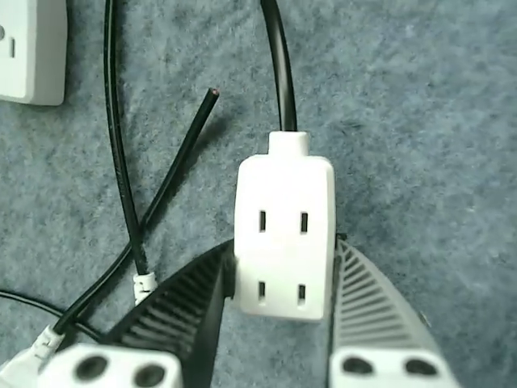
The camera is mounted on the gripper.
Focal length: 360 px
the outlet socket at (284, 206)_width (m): 0.03
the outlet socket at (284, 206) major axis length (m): 0.06
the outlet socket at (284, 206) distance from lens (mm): 106
